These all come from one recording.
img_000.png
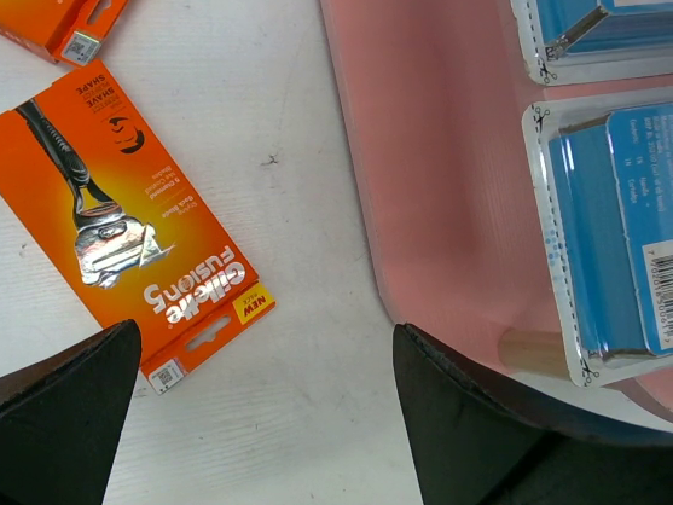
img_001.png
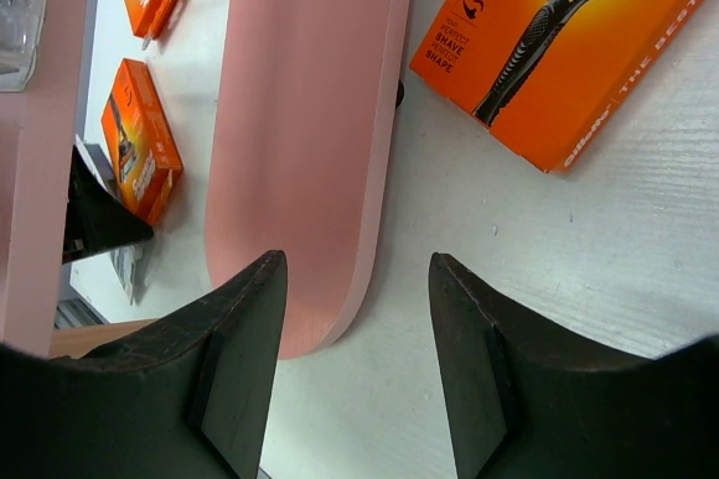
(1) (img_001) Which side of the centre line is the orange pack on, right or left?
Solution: Left.
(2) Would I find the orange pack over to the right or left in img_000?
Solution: Left.
